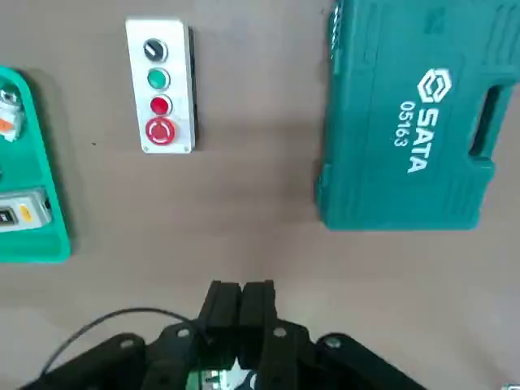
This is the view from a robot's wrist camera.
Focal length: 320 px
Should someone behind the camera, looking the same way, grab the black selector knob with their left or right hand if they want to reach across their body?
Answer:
right
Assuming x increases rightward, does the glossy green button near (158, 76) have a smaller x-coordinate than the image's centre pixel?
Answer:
yes
